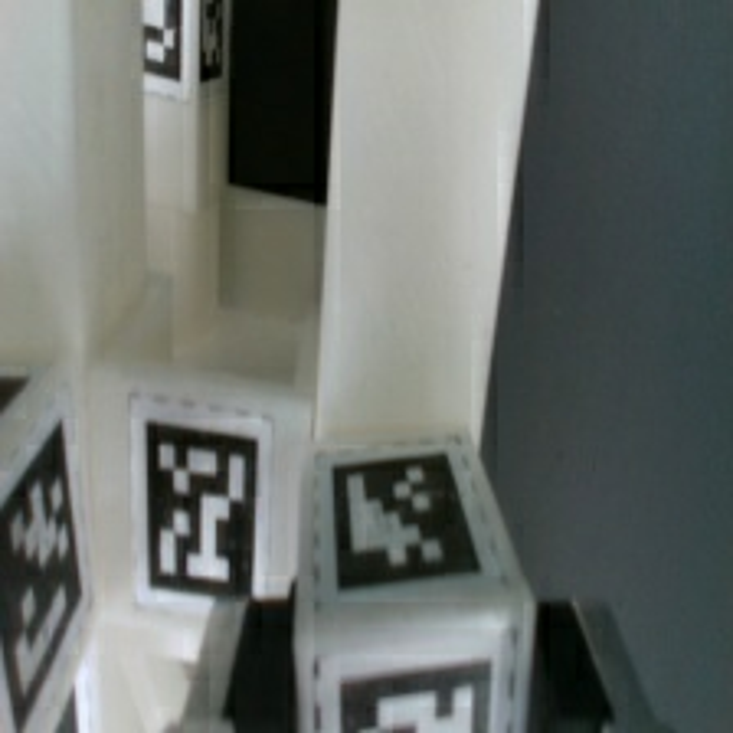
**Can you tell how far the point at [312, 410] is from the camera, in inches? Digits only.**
3.7

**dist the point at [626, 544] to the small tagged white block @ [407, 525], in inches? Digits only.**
7.1

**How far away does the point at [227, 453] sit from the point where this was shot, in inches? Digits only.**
3.8

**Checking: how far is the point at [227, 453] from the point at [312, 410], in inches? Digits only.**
0.7

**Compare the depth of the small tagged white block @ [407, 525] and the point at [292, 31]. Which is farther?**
point at [292, 31]

